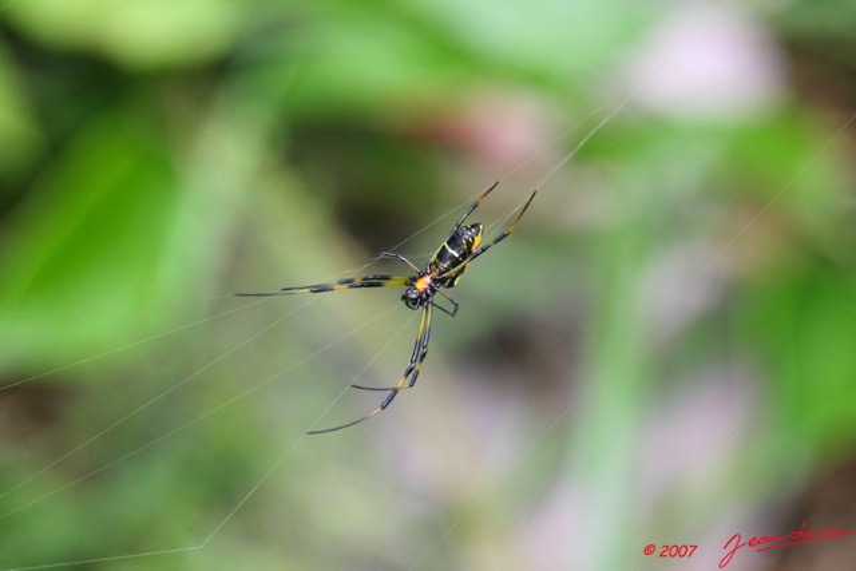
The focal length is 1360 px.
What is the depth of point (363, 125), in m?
0.308
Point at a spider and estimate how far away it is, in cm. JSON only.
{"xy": [419, 292], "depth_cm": 28.8}
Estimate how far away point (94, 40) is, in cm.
28.0
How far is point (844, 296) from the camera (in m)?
0.292
